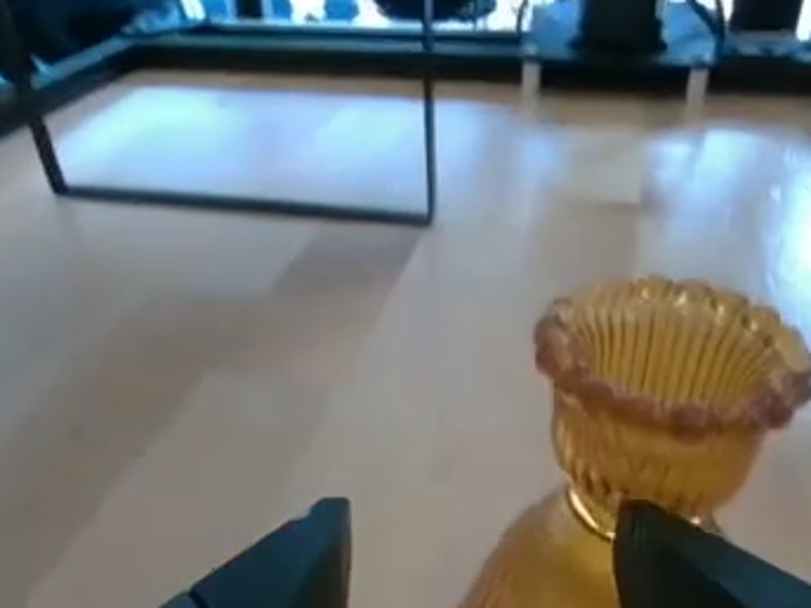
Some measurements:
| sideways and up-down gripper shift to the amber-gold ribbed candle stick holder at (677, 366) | 3.0 centimeters right; 2.1 centimeters up. |
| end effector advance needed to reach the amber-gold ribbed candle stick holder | 1.3 centimeters. |
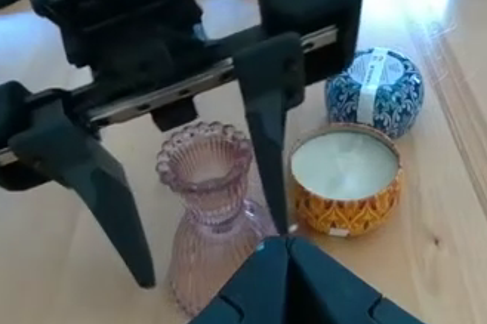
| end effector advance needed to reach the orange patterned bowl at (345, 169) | 14.4 centimeters. |
